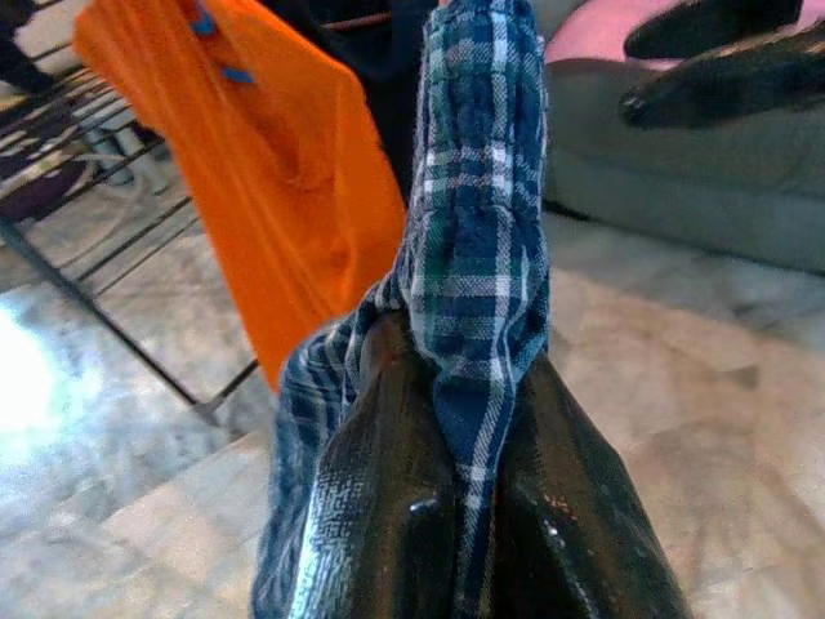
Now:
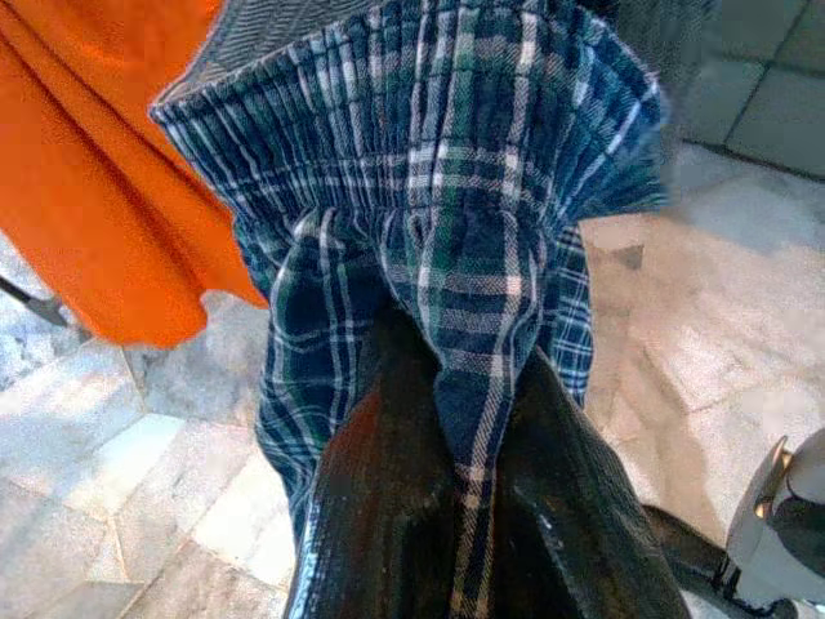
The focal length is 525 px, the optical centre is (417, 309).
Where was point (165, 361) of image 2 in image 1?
hidden
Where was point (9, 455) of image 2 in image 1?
[167, 545]
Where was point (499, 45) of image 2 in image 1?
moved
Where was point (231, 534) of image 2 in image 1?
out of view
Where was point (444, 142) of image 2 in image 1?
moved
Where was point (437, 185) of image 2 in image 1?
moved
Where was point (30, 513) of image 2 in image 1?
[185, 601]
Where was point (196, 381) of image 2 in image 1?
hidden
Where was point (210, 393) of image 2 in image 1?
hidden
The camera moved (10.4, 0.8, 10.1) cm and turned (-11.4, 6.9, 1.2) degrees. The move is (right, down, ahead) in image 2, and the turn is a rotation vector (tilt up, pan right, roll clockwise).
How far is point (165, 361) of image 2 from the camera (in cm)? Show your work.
Match in image 1: hidden, so can't triangulate
Estimated depth ≈ 89.0 cm
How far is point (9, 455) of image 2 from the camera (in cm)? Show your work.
Match in image 1: (167, 545)
Lens distortion: small
Corrected for the turn = (167, 545) rotated by (11.4, -6.9, -1.2) degrees = (109, 445)
Disparity in x = 109 − 9 = 100 px
Pixels from centre = 109 − 417 = -308 px
Depth = (focal length × move right − pixels from centre × move ahead) ÷ disparity = (525 × 10.4 − (-308) × 10.1) ÷ 100 = (5460 − (-3110.8)) ÷ 100 = 8570.8 ÷ 100 = 85.7 cm
